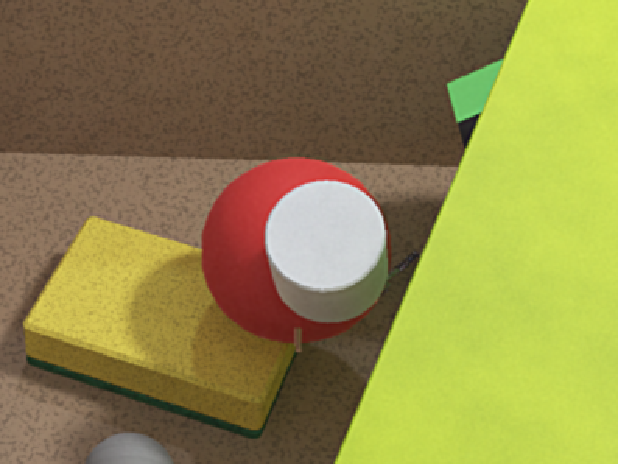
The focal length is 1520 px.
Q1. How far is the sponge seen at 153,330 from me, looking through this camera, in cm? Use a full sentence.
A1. The camera is separated from the sponge seen at 153,330 by 67.6 cm.

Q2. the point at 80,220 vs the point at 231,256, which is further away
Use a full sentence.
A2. Of the two, the point at 80,220 and the point at 231,256, the farther is the point at 80,220.

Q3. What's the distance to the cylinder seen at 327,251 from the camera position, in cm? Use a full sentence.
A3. In camera coordinates, the cylinder seen at 327,251 has a depth of 57.7 cm.

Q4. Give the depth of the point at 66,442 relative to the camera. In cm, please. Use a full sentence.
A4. The camera's distance to the point at 66,442 comes out to 66.7 cm.

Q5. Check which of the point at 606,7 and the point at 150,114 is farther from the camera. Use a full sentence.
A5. Looking at the point at 606,7 and the point at 150,114, the one further back is the point at 150,114.

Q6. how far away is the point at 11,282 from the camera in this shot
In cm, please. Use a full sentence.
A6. The scene depth at the point at 11,282 is 72.6 cm.

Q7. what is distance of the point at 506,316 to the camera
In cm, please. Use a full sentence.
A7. The camera sees the point at 506,316 at a depth of 50.8 cm.

